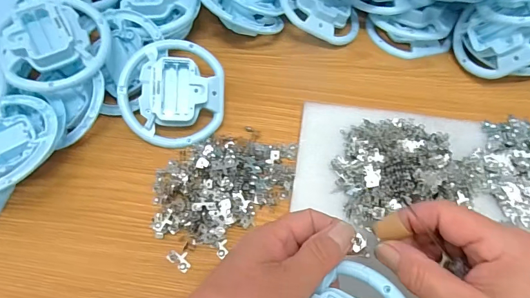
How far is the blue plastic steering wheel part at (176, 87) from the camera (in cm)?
35.5
